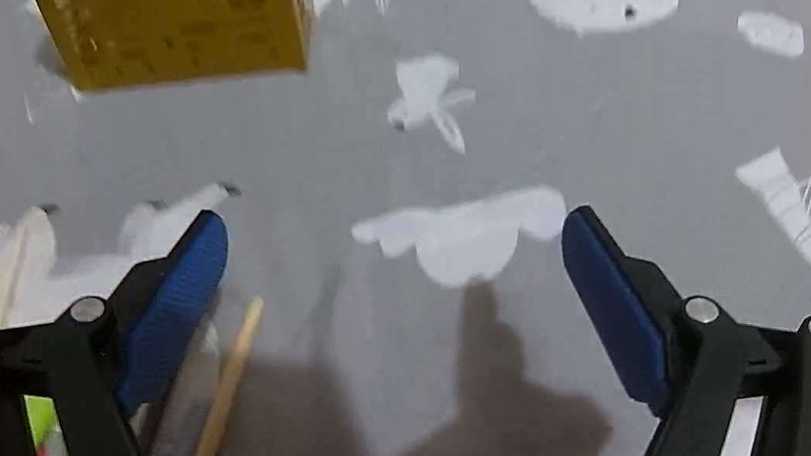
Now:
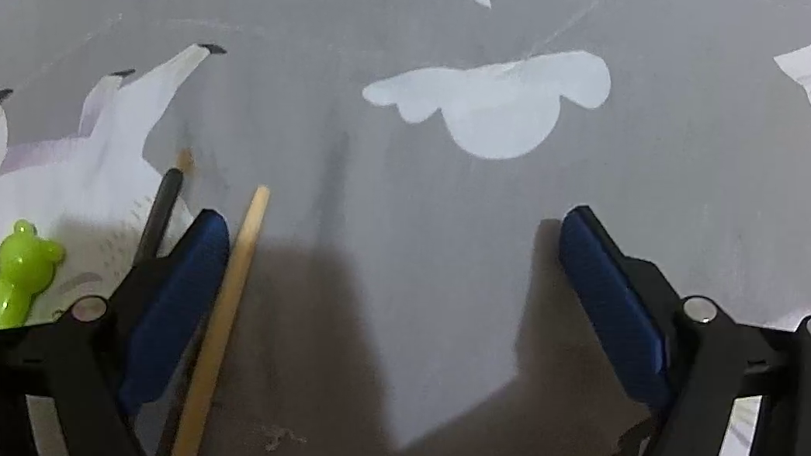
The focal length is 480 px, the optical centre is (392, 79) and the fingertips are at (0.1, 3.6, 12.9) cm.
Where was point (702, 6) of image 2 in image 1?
[666, 128]
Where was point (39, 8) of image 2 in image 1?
[79, 134]
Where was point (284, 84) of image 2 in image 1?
[287, 221]
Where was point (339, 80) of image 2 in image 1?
[332, 218]
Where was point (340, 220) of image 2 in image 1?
[330, 333]
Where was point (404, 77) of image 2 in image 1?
[386, 217]
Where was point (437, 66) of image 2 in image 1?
[414, 206]
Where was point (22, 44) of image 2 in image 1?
[64, 165]
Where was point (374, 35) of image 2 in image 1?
[363, 178]
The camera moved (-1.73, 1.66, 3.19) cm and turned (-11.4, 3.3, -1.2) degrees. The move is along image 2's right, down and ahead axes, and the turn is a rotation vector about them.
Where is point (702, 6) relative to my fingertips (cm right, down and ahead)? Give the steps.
Same point in image 1: (666, 128)
Lens distortion: too large to triangulate
Depth ≈ 17.5 cm
Right of the camera ≈ 13.5 cm
Down from the camera ≈ -3.2 cm
From the fingertips = (right, down, depth) - fingertips = (13.5, -3.2, 17.5) - (0.1, 3.6, 12.9) = (13.4, -6.8, 4.6) cm
Is that point where the fingertips would close? no
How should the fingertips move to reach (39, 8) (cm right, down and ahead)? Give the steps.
Same point in image 1: (79, 134)
Lens distortion: too large to triangulate
Depth ≈ 18.1 cm
Right of the camera ≈ -16.8 cm
Down from the camera ≈ -3.4 cm
From the fingertips = (right, down, depth) - fingertips = (-16.8, -3.4, 18.1) - (0.1, 3.6, 12.9) = (-16.9, -7.0, 5.2) cm
Is that point where the fingertips would close? no
